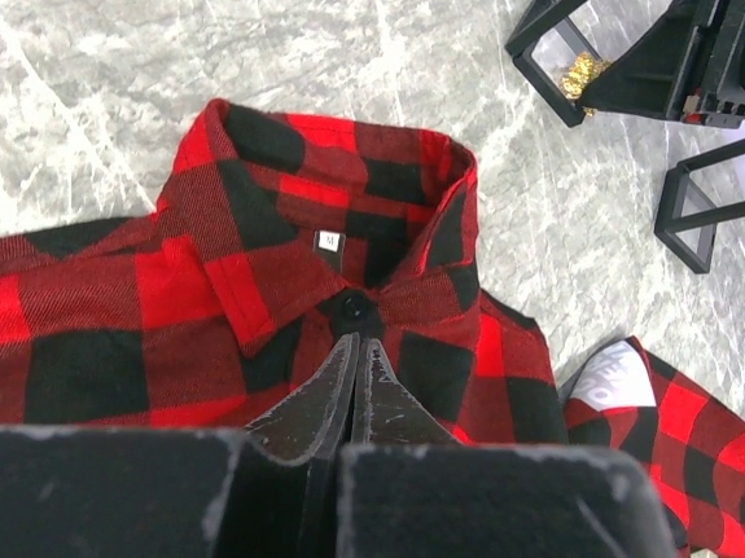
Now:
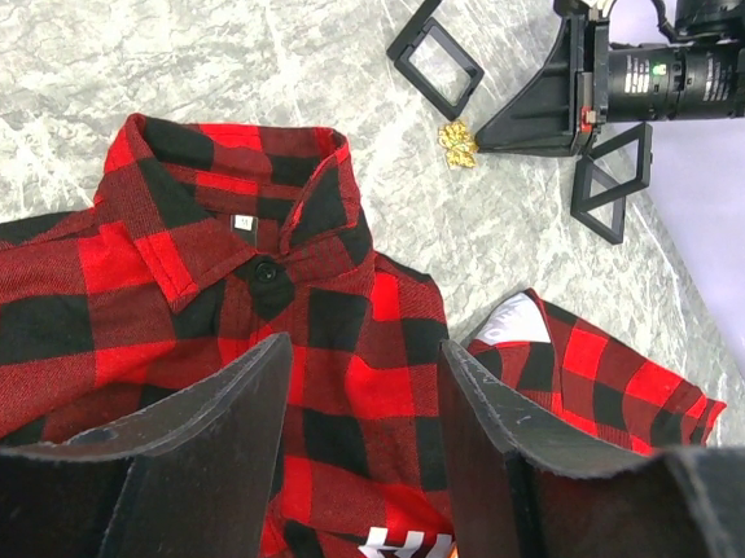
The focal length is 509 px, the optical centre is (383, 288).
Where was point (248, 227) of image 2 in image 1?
[333, 247]
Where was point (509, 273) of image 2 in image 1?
[609, 315]
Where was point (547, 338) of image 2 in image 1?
[653, 401]
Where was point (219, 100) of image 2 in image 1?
[311, 85]
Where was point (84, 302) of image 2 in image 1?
[138, 340]
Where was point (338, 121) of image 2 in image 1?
[443, 120]
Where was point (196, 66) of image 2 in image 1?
[287, 40]
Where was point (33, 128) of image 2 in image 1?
[89, 106]
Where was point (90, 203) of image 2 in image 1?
[151, 208]
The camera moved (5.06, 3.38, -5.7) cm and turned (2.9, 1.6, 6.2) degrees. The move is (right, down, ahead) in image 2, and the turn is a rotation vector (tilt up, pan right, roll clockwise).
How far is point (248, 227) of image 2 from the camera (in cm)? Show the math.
Match in image 1: (333, 247)
Lens distortion: small
Without the rotation = (333, 247) rotated by (-2.9, -1.6, -6.2) degrees = (316, 279)
Disparity in x = 316 - 248 = 68 px
Pixels from centre = 316 - 383 = -67 px
Depth = (focal length * move right - pixels from centre * move ahead) / disparity = (509 * 5.06 - (-67) * (-5.7)) / 68 = (2575.54 - 381.9) / 68 = 2193.64 / 68 = 32.3 cm
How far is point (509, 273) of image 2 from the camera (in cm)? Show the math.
Match in image 1: (609, 315)
Lens distortion: small
Without the rotation = (609, 315) rotated by (-2.9, -1.6, -6.2) degrees = (596, 317)
Disparity in x = 596 - 509 = 87 px
Pixels from centre = 596 - 383 = 213 px
Depth = (focal length * move right - pixels from centre * move ahead) / disparity = (509 * 5.06 - 213 * (-5.7)) / 87 = (2575.54 - (-1214.1)) / 87 = 3789.64 / 87 = 43.6 cm
